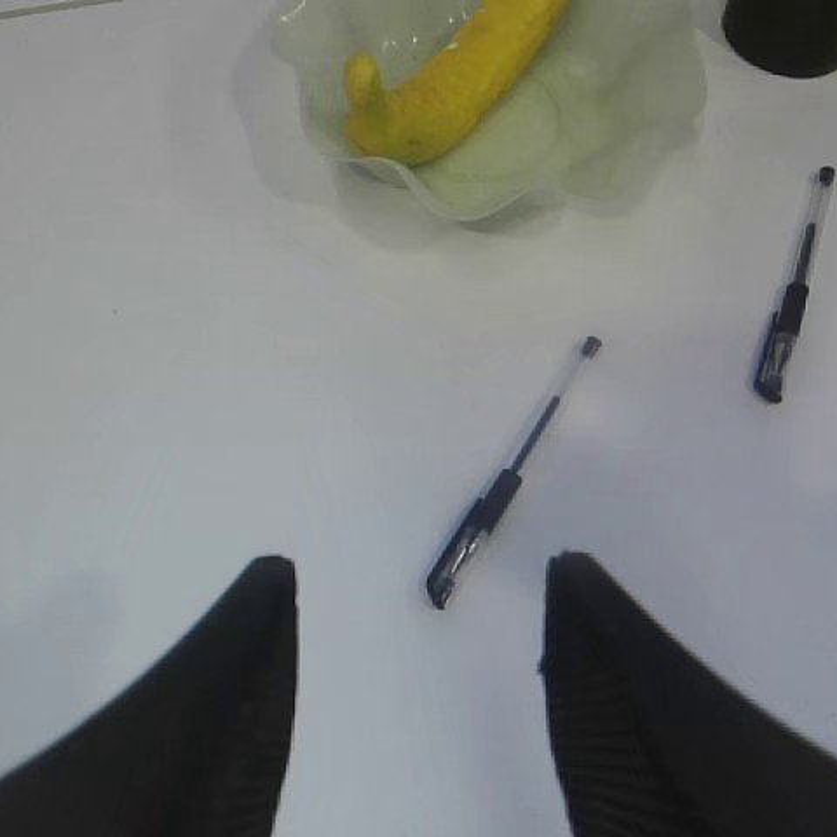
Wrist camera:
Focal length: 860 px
Please estimate the fingertips' distance from the pale green plate at (x=611, y=91). -> 42.0 centimetres.
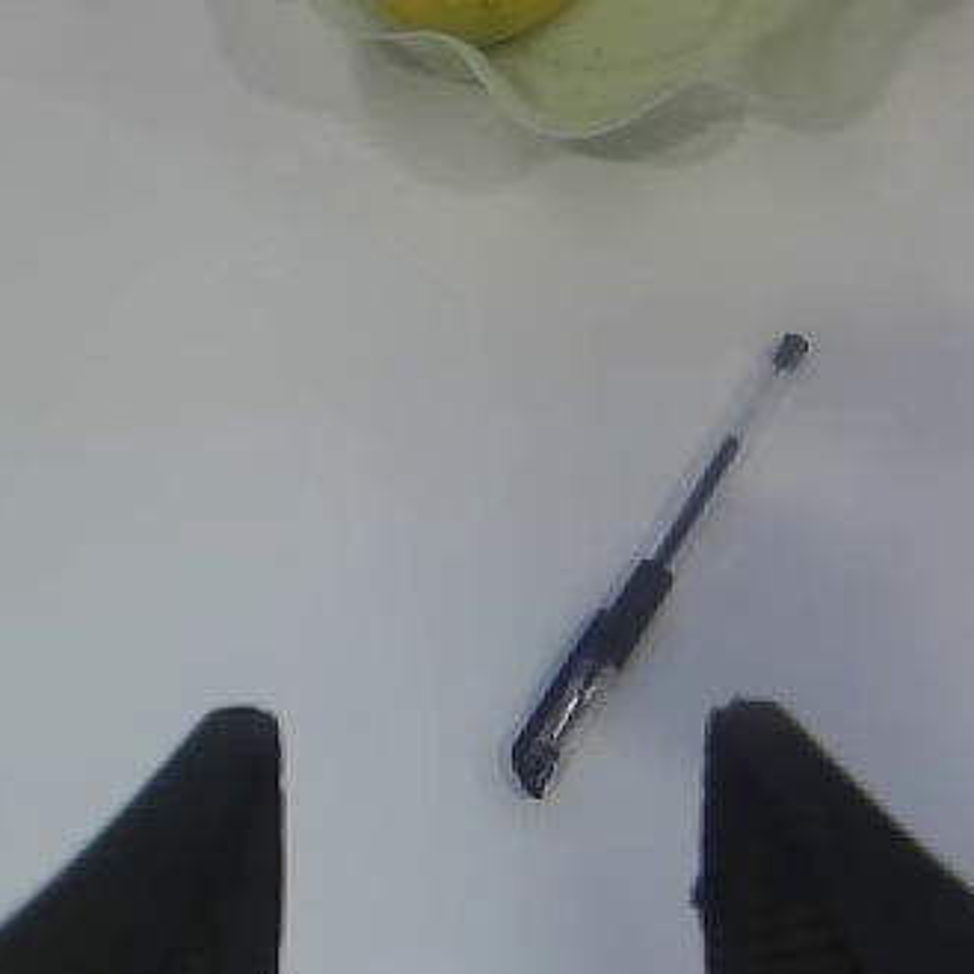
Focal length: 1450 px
Please estimate the fingertips' distance from the pen at (x=620, y=623). -> 25.5 centimetres.
